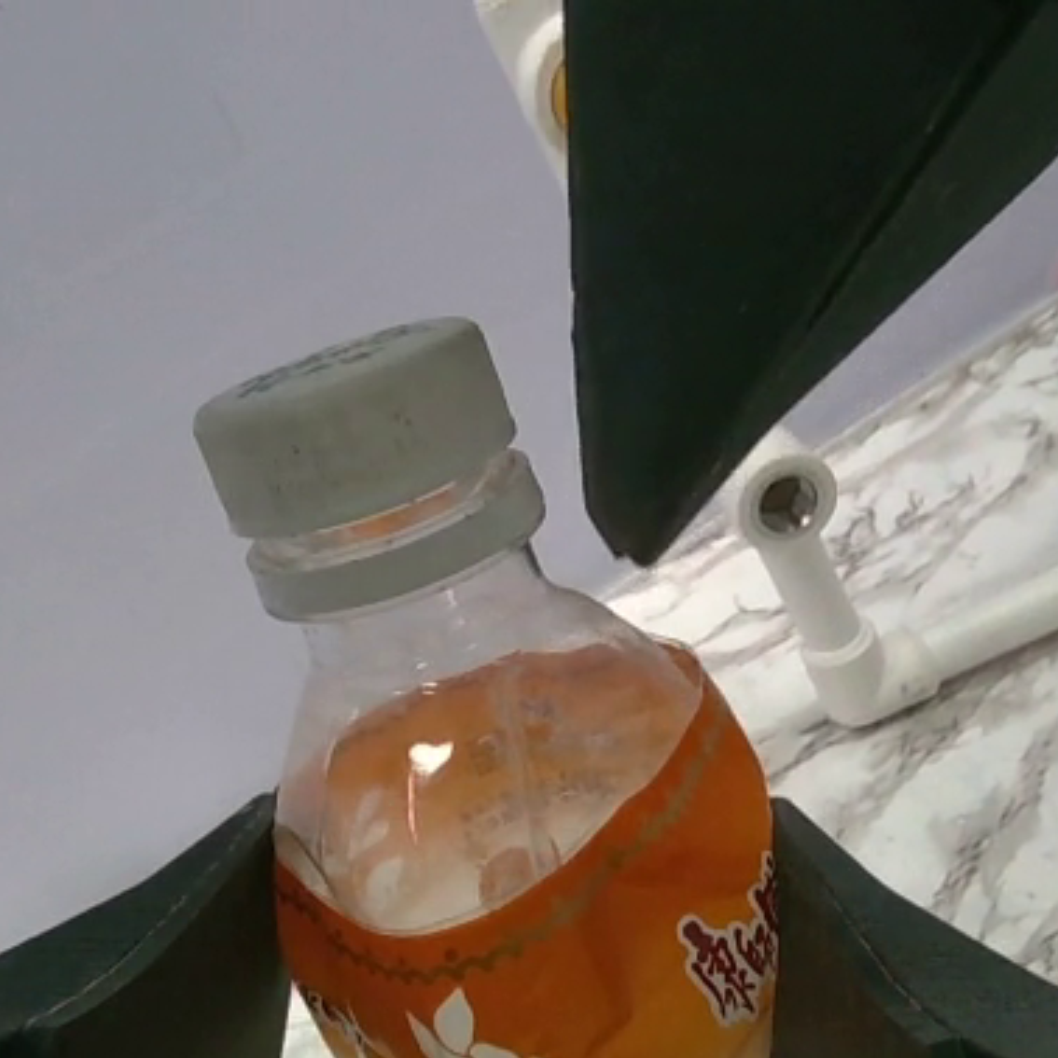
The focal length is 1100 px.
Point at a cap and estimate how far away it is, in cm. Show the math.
Location: (390, 418)
Edge pixels: (233, 524), (509, 414)
Size in pixels = √((509 - 233)² + (524 - 414)²) = 297 px
True size ≈ 2.8 cm
Depth = focal length × true size / size in pixels = 1100 × 2.8 / 297 = 10.4 cm
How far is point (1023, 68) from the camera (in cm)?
8.6
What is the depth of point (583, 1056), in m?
0.104
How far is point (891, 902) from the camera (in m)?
0.105
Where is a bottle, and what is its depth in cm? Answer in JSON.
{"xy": [527, 922], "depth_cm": 10.3}
